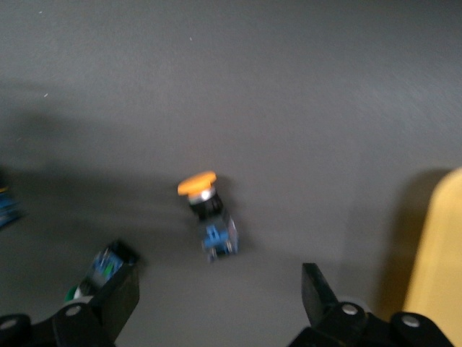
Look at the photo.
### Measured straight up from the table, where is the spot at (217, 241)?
0.031 metres

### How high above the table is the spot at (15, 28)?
0.000 metres

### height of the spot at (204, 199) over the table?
0.031 metres

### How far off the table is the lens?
0.282 metres

